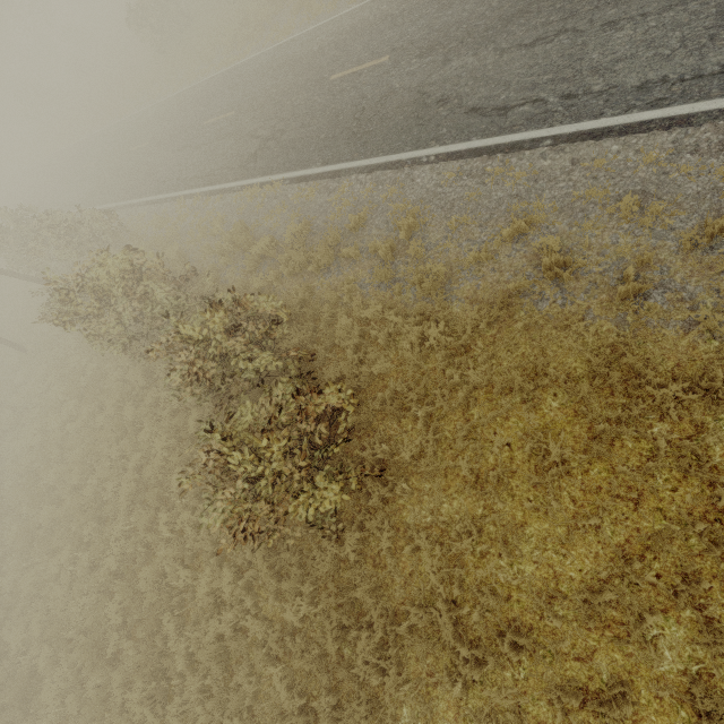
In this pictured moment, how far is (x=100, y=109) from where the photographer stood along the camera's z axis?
94.1 feet

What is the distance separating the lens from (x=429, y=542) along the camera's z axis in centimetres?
577

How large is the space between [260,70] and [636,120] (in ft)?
48.1

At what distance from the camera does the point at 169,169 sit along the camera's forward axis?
16.3 meters

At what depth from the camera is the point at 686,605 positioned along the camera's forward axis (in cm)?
412

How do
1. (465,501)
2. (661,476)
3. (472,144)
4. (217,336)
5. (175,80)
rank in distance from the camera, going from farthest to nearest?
(175,80)
(472,144)
(217,336)
(465,501)
(661,476)

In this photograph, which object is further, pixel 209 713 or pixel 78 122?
pixel 78 122

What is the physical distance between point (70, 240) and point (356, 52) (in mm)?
13405

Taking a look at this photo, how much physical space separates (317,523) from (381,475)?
4.89ft

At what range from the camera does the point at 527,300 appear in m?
6.30

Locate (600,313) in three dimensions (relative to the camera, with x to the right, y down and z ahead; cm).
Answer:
(373, -75, 567)

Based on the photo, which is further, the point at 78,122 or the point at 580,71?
the point at 78,122

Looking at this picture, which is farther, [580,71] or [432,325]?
[580,71]

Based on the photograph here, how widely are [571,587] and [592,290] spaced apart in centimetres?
436

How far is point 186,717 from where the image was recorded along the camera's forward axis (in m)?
7.00

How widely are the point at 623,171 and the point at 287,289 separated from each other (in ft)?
24.6

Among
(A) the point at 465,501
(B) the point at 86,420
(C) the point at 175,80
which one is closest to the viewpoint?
(A) the point at 465,501

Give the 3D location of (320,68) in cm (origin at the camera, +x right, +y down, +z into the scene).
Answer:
(-140, -995, 1227)

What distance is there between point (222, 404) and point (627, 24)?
34.8 feet

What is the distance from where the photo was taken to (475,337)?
6.69 m

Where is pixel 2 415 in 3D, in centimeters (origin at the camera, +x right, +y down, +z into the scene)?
(-1552, 232, 1564)

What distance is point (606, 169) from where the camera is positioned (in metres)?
6.34

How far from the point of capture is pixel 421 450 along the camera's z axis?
648 cm
